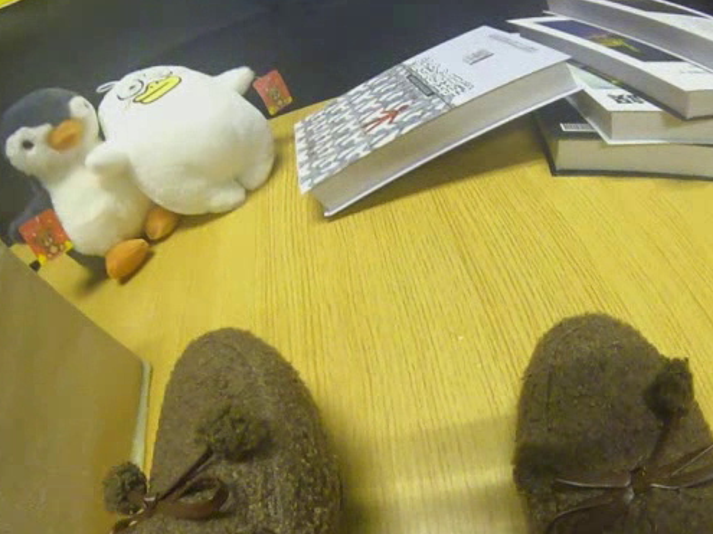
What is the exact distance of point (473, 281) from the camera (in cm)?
29.9

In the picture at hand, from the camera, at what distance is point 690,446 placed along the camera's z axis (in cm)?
12.4

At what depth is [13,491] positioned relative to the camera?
0.529ft

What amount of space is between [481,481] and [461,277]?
0.489 feet

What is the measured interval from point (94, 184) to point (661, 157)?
0.48m

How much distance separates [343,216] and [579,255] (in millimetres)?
187

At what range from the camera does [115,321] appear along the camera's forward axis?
403 mm

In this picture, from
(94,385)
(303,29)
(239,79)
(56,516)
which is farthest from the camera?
(303,29)

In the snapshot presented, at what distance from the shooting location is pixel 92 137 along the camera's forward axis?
39.5 cm

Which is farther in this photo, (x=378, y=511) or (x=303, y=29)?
(x=303, y=29)

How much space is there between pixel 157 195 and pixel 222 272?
120 millimetres

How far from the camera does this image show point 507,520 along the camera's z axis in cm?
19.0

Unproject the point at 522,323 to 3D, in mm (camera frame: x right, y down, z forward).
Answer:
(98, 34, 266)

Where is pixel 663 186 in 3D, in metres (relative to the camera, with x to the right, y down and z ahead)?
(0.232, -0.087, 0.304)

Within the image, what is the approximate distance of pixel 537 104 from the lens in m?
0.33

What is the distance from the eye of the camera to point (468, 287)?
11.69 inches

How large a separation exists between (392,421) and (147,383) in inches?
7.59

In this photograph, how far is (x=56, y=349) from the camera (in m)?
0.24

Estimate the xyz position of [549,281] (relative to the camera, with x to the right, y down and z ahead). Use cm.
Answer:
(12.0, 0.5, 28.1)

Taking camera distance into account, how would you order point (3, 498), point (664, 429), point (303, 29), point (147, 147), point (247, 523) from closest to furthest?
point (247, 523) → point (664, 429) → point (3, 498) → point (147, 147) → point (303, 29)

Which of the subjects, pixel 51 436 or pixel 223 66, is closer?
pixel 51 436

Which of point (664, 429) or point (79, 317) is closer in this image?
point (664, 429)

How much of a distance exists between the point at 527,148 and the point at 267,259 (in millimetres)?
244
